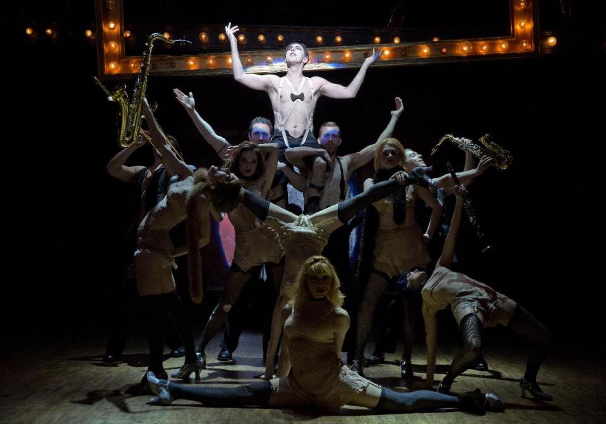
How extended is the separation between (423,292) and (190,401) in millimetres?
1667

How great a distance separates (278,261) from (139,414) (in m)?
1.71

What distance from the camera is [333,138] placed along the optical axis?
5305mm

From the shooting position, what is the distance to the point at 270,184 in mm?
4727

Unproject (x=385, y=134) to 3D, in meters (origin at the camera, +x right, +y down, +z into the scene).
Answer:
(0.70, -0.66, 5.33)

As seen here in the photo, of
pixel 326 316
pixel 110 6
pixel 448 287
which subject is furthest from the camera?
pixel 110 6

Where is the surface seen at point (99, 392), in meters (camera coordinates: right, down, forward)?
(-1.26, 1.12, 3.87)

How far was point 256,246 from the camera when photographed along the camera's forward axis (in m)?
4.68

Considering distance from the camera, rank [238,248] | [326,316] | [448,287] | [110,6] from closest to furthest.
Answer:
[326,316]
[448,287]
[238,248]
[110,6]

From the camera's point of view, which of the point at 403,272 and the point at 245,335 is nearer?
the point at 403,272

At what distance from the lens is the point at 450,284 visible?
4027 mm

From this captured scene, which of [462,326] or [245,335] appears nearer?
[462,326]

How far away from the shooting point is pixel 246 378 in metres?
4.40

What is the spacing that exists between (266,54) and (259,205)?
2.22 metres

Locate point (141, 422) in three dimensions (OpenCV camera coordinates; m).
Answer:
(-0.83, 1.08, 3.21)

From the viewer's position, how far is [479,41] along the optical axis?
567 cm

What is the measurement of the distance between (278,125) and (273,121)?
6.00ft

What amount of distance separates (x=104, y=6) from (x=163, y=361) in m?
3.23

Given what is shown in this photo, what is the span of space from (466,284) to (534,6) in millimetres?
2972

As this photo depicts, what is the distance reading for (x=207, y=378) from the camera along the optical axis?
440 cm

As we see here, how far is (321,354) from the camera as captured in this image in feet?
10.8

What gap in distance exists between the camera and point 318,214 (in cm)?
403
